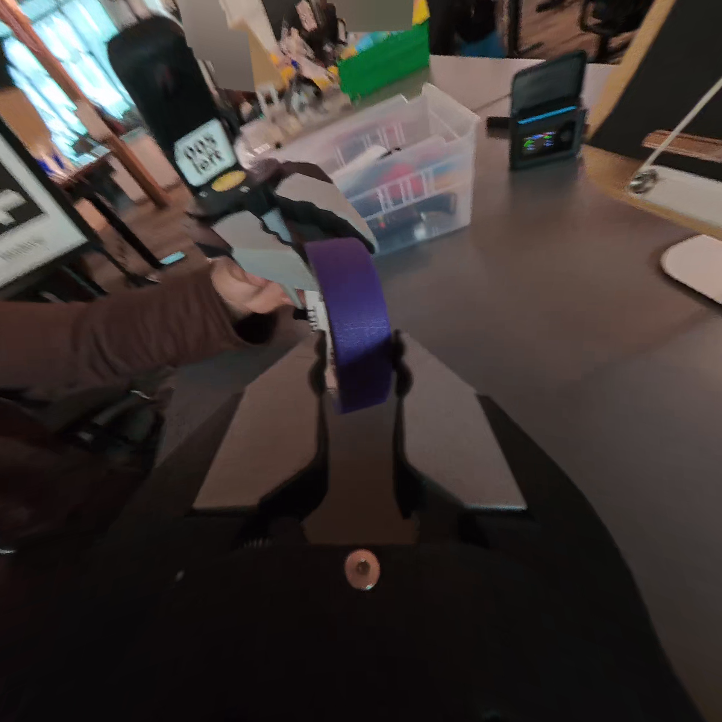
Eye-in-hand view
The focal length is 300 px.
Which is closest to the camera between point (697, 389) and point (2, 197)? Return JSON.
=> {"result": "point (697, 389)"}
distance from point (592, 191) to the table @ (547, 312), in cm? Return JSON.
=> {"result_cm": 18.3}
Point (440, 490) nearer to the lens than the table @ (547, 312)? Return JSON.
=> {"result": true}
